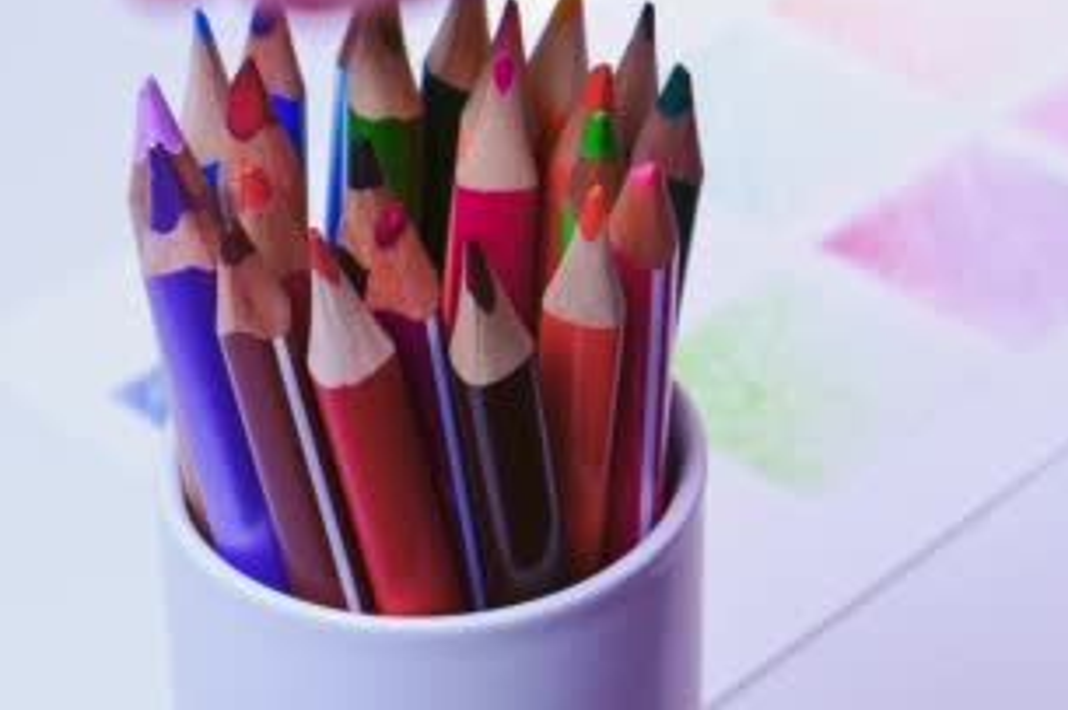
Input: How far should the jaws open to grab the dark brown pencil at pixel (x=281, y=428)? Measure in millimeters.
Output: 7 millimeters
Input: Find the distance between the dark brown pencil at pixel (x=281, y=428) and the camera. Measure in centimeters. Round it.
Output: 41 centimeters
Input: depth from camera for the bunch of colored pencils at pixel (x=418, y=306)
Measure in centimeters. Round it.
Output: 40 centimeters
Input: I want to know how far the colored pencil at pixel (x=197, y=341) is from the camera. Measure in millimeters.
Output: 403 millimeters
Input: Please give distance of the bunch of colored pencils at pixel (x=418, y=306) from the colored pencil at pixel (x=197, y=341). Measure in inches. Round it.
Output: 1 inch
